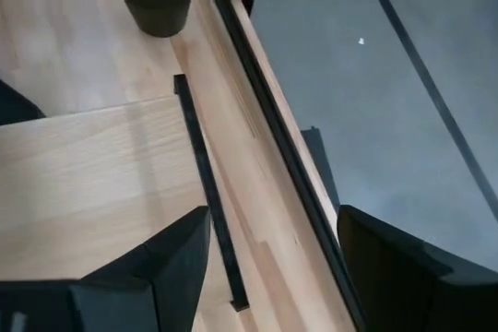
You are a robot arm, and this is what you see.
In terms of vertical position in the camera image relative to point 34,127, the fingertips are further down.
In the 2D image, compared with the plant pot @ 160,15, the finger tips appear lower.
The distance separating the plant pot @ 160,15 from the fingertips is 0.397 metres.
